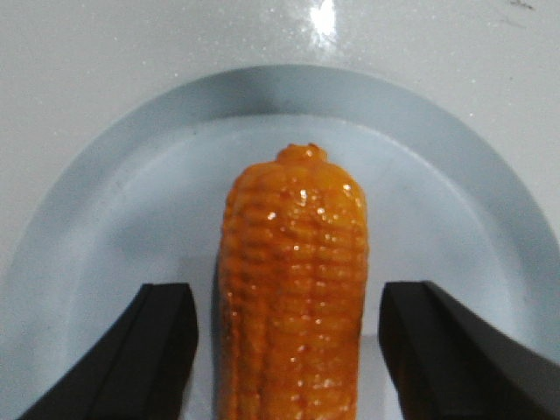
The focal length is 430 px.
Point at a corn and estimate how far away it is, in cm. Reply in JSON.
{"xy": [292, 269], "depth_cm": 11.2}
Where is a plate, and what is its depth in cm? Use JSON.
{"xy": [129, 219], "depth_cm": 15.0}
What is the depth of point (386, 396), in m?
0.149
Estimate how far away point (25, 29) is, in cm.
15.5
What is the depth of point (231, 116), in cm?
15.5
